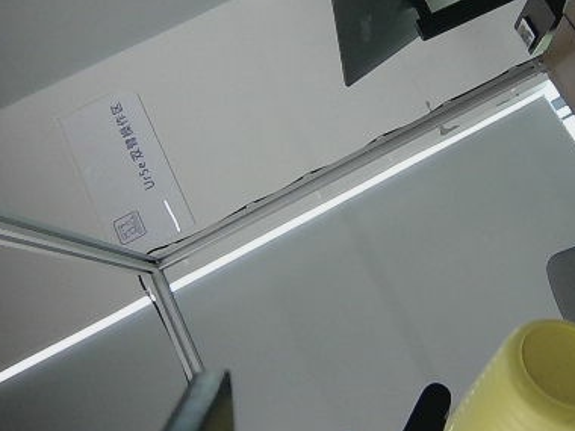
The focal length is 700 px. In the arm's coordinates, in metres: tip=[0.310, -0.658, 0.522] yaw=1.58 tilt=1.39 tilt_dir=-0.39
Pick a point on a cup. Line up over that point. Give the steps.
Cup: at (539, 403)
Where the gripper would land: right of the image
Gap right in the image ≈ 0.036 m, ignoring height (the point only appears left of the landing spot because of the viewpoint)
Gap up in the image ≈ -0.189 m
Image right, in the arm's axes = (cos(yaw), sin(yaw)) = (cos(1.58), sin(1.58)) = (-0.009, 1.000)
Image up, in the arm's axes = (-sin(yaw), cos(yaw)) = (-1.000, -0.009)
Move = gap right × image right + gap up × image up = 0.036 × (-0.009, 1.000) + (-0.189) × (-1.000, -0.009) = (0.189, 0.038) m
Goal = tip + move = (0.310, -0.658) + (0.189, 0.038) = (0.499, -0.620) m
Distance to move = √(0.189² + 0.038²) = 0.193 m
Lined up before the move (within 0.02 m)? 0.193 ≥ 0.02, so no
